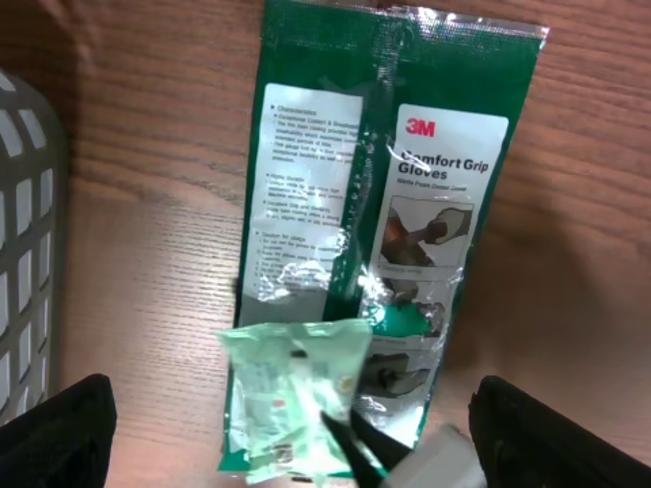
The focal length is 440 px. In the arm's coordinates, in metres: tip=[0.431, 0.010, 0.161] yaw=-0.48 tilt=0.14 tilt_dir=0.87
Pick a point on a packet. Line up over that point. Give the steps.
Packet: at (392, 86)
Spot straight below the gripper: (277, 215)
Gap right in the picture ≈ 0.059 m
Gap up in the picture ≈ 0.068 m
Picture right, in the arm's axes = (cos(yaw), sin(yaw)) = (cos(-0.48), sin(-0.48)) = (0.887, -0.462)
Picture up, in the arm's axes = (-sin(yaw), cos(yaw)) = (0.462, 0.887)
Move = gap right × picture right + gap up × picture up = 0.059 × (0.887, -0.462) + 0.068 × (0.462, 0.887) = (0.084, 0.033) m
Goal = tip + move = (0.431, 0.010) + (0.084, 0.033) = (0.515, 0.043) m
Distance to move = √(0.084² + 0.033²) = 0.090 m
Already lined up (within 0.02 m)? 0.090 ≥ 0.02, so no
